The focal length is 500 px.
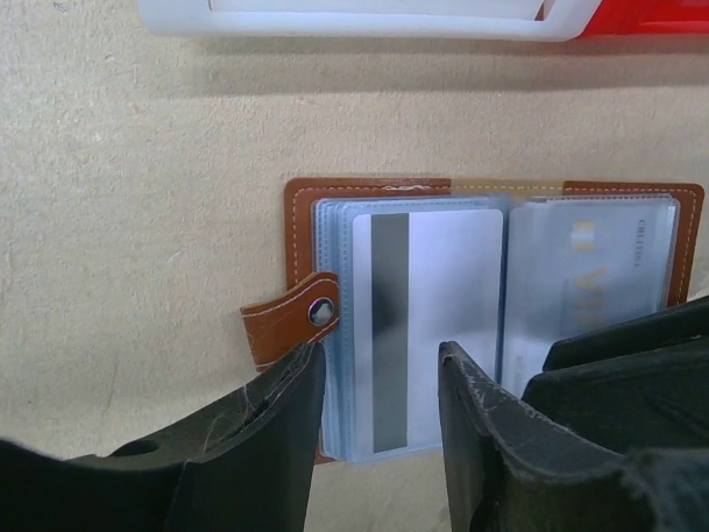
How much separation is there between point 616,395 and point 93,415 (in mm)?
158

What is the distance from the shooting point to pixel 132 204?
0.16 metres

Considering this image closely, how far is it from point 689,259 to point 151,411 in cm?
22.8

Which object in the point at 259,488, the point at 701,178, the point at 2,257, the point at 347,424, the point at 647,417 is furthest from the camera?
the point at 701,178

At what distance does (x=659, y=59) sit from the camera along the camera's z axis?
0.19 m

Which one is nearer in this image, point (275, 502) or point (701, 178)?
point (275, 502)

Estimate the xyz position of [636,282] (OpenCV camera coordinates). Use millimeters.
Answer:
(111, 6, 186)

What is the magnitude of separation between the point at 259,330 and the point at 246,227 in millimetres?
33

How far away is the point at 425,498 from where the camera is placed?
207 millimetres

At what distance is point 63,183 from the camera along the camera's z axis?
15.2 cm

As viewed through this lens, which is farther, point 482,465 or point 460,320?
point 460,320

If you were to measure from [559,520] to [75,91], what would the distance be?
0.519 ft

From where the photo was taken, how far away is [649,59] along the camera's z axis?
0.18 meters

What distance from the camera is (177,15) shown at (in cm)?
12.0

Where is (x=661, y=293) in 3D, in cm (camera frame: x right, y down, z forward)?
(12.6, 1.1, 19.2)

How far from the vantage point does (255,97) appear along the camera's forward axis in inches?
6.21

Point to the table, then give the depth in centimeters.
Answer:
(78,276), 15.8 centimeters

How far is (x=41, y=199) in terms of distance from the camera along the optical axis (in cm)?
15.2
